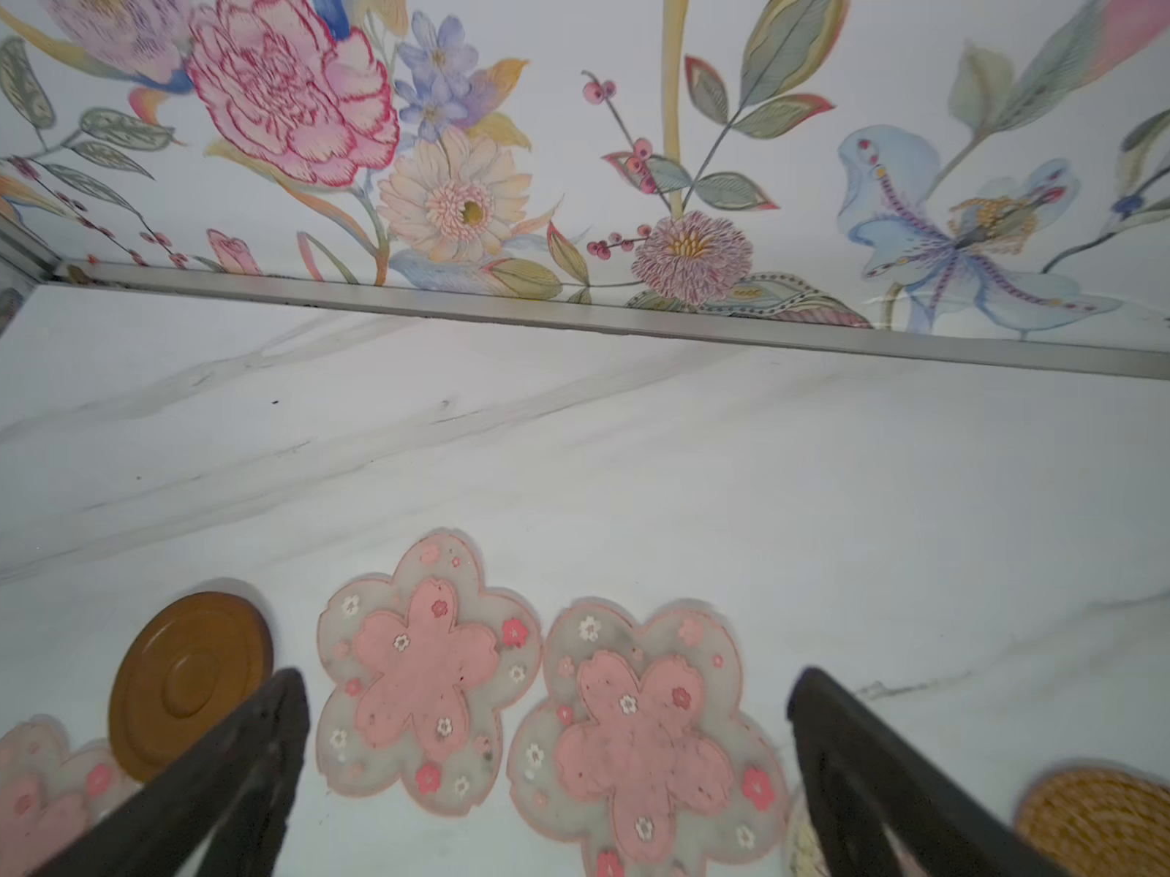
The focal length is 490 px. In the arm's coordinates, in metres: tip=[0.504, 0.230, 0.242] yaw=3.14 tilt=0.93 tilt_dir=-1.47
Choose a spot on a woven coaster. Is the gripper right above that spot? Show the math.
Woven coaster: at (1101, 820)
Where the gripper would land: (590, 680)
Gap right in the image ≈ 0.251 m
Gap up in the image ≈ -0.060 m
Image right, in the arm's axes = (cos(yaw), sin(yaw)) = (cos(3.14), sin(3.14)) = (-1.000, 0.002)
Image up, in the arm's axes = (-sin(yaw), cos(yaw)) = (-0.002, -1.000)
Move = gap right × image right + gap up × image up = 0.251 × (-1.000, 0.002) + (-0.060) × (-0.002, -1.000) = (-0.251, 0.061) m
New position = tip + move = (0.504, 0.230) + (-0.251, 0.061) = (0.253, 0.291) m
Length of the move = √((-0.251)² + 0.061²) = 0.258 m
Lined up (within 0.02 m)? 0.258 ≥ 0.02, so no
